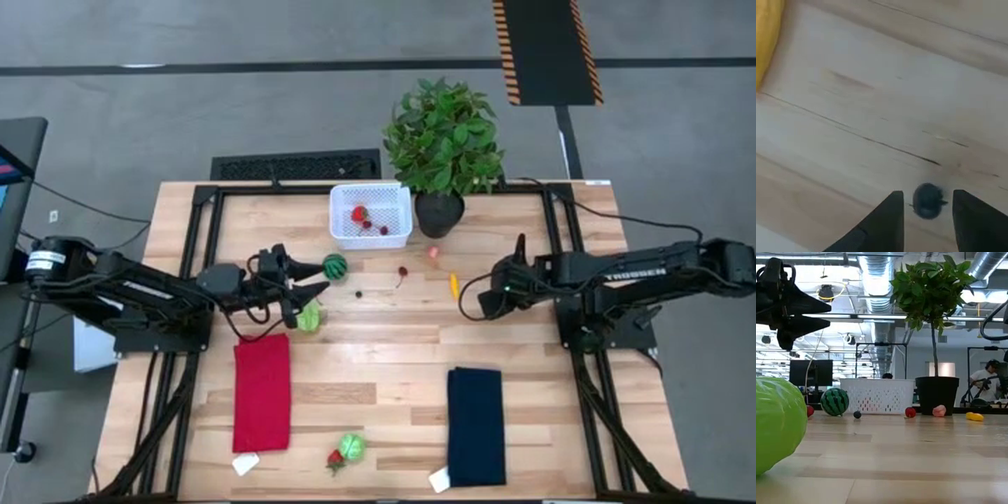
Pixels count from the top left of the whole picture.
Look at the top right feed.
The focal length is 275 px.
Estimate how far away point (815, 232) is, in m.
0.137
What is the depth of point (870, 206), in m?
0.131
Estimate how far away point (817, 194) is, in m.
0.135
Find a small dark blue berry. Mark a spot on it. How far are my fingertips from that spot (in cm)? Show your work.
Where the fingertips would meet: at (930, 200), depth ≈ 10.9 cm
Small dark blue berry: at (926, 201), depth ≈ 12.1 cm
Ahead = object depth − fingertip depth = 12.1 − 10.9 = 1.2 cm
Right of the fingertips ≈ 0.0 cm
Down from the fingertips ≈ 0.2 cm
Straight-line distance = √(ahead² + right² + down²) = √(1.2² + 0.0² + 0.2²) = 1.2 cm
